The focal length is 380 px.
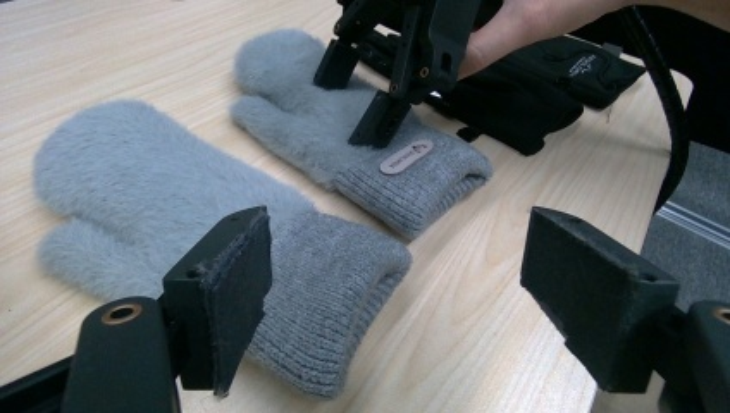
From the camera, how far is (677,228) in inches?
42.85

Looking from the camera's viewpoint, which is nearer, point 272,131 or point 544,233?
point 544,233

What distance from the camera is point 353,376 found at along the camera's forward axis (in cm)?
16.8

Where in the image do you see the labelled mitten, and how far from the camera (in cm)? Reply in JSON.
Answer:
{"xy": [431, 172], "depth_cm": 20.6}

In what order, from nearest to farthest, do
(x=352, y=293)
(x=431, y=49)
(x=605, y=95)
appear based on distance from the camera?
(x=352, y=293), (x=431, y=49), (x=605, y=95)

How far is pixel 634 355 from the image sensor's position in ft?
0.23

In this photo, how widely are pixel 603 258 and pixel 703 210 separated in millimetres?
1452

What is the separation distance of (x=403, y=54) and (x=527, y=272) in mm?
150

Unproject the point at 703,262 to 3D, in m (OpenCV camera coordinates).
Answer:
(0.922, 0.153, 1.012)

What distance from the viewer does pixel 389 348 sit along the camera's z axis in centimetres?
17.7

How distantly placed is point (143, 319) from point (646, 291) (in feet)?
0.29

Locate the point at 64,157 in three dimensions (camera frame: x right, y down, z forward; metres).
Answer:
(-0.169, -0.028, 0.208)

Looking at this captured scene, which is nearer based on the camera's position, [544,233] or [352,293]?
[544,233]

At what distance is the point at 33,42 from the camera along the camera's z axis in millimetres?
334

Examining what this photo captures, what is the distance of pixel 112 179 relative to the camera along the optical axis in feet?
0.66

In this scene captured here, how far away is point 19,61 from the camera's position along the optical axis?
31.3 cm

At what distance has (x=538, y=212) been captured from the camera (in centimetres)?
9.6
